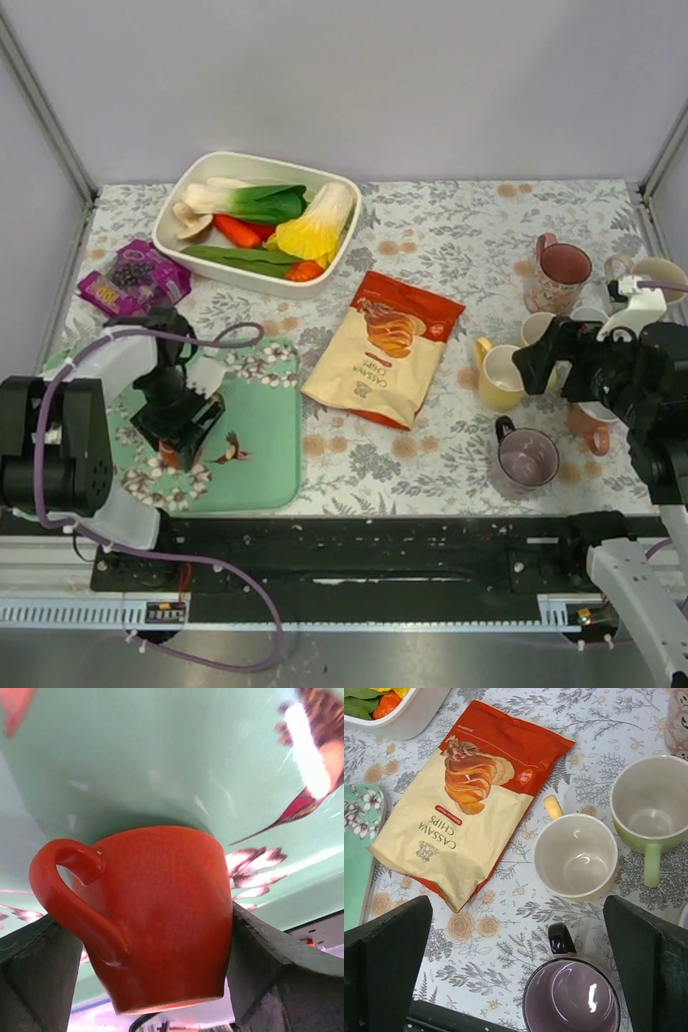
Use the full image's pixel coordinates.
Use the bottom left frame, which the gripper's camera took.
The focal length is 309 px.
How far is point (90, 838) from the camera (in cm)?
11.7
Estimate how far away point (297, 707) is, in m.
0.086
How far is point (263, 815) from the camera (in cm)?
12.3
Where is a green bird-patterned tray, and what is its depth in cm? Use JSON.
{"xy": [123, 753], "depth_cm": 9.0}
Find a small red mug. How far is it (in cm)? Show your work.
Position in the image: (159, 910)
Opposite edges: (123, 832), (148, 1012)
Size in the image = √((148 − 123)² + (1012 − 832)²) = 182 px
Real size ≈ 5.8 cm
Depth = focal length × real size ÷ size in the image = 309 × 5.8 ÷ 182 = 9.8 cm
